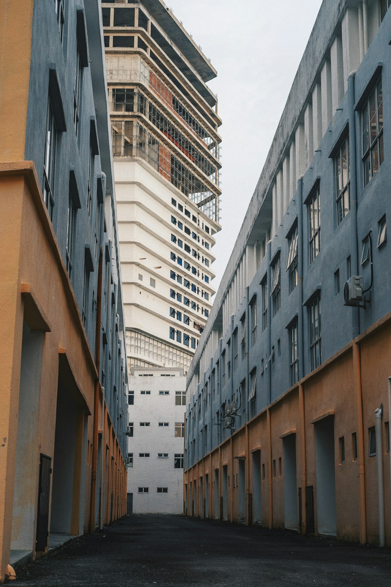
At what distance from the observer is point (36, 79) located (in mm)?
9867

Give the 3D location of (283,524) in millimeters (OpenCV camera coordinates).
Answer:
(2861, 7505, 23891)

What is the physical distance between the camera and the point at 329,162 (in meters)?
19.2

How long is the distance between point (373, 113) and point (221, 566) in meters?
10.4

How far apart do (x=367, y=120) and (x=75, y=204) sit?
674cm

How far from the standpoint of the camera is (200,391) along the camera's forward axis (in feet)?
186

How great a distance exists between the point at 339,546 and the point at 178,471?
206ft

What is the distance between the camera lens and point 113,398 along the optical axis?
122ft

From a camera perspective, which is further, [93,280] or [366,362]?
[93,280]

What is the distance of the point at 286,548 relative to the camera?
14.0 meters

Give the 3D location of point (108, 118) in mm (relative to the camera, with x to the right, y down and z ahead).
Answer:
(-2995, -6023, 25344)

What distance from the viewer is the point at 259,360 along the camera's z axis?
30.2 meters

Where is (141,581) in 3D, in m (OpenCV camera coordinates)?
(-0.57, 3.02, 7.72)

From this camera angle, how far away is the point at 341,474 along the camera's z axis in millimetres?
17141

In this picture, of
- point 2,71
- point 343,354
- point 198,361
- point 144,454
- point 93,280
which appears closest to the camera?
point 2,71

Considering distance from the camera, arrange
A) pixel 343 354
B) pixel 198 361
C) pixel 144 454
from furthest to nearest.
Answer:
1. pixel 144 454
2. pixel 198 361
3. pixel 343 354

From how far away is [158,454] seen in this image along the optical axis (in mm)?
76500

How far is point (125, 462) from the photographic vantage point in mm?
65125

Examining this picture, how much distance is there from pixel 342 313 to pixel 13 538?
10294 millimetres

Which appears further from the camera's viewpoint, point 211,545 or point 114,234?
point 114,234

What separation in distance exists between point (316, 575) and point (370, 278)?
809cm

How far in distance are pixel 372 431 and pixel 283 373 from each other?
9996 mm

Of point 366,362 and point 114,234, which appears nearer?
point 366,362
